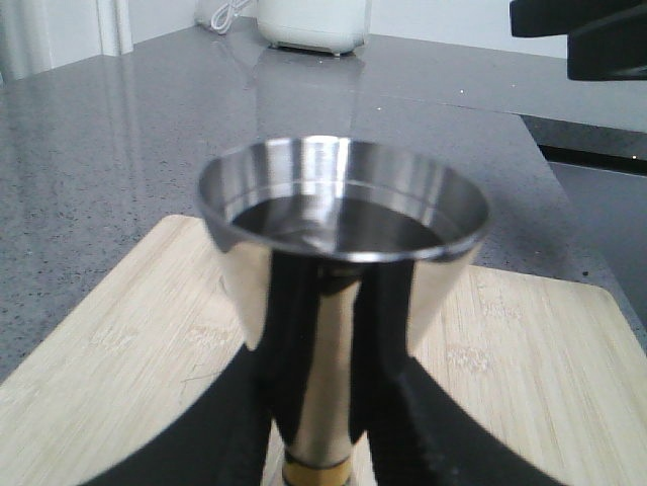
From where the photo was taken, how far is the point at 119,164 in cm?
43.6

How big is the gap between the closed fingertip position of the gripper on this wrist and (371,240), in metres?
0.033

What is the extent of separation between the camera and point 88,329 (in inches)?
9.18

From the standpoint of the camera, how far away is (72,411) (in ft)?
0.638

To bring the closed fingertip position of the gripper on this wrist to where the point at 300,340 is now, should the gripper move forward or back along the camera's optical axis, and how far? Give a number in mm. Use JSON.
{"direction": "back", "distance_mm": 43}

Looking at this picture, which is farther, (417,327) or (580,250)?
(580,250)

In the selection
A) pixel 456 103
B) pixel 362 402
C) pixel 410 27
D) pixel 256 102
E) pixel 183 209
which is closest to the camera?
pixel 362 402

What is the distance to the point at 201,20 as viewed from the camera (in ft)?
3.470

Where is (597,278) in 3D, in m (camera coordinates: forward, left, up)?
(0.353, -0.192, -0.039)

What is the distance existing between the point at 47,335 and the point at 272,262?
23.4cm

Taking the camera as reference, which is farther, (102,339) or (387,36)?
(387,36)

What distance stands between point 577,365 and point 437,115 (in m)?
0.481

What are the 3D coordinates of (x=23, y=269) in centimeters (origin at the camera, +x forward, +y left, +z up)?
(29.7, 17.7, -2.8)

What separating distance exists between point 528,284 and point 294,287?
0.887 feet

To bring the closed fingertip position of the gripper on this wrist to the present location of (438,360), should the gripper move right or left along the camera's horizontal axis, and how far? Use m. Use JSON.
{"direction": "right", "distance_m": 0.055}

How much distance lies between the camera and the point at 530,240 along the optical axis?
1.287ft

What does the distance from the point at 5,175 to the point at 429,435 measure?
423mm

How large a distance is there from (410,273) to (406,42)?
4.078ft

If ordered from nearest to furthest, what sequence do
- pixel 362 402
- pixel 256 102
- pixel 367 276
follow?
pixel 367 276 < pixel 362 402 < pixel 256 102

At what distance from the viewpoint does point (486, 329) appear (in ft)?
0.862

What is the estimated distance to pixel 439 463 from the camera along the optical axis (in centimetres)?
6.7

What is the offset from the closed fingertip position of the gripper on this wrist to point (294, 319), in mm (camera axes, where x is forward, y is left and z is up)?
(-46, 4, 19)

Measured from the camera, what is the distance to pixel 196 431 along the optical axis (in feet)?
0.239

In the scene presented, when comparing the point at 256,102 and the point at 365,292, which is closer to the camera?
the point at 365,292

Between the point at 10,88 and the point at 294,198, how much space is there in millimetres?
608

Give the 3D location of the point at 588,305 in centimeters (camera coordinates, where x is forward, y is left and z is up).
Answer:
(28.8, -15.2, -4.7)

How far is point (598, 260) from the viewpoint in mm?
376
